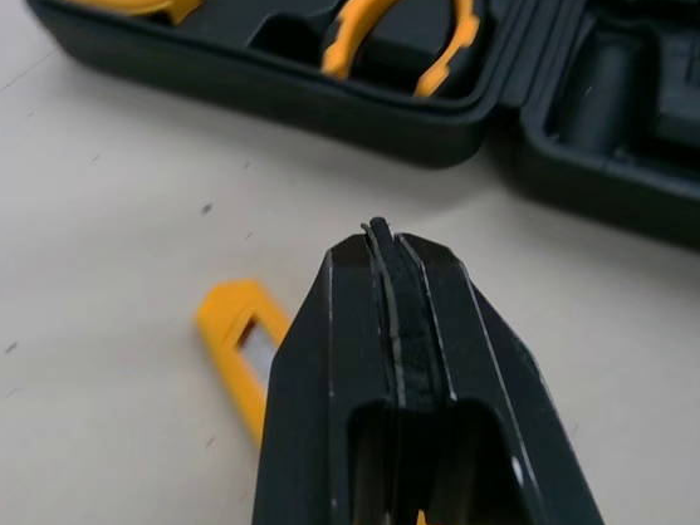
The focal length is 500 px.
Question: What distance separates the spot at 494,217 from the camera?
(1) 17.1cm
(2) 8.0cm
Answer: 1

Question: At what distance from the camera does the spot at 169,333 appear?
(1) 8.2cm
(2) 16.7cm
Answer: 2

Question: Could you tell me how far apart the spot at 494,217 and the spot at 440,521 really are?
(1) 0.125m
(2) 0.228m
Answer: 1

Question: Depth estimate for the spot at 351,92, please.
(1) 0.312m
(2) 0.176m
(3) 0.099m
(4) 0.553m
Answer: 2

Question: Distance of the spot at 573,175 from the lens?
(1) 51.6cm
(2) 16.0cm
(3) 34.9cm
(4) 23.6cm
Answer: 2

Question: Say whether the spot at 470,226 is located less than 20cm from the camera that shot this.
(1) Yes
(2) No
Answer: 1

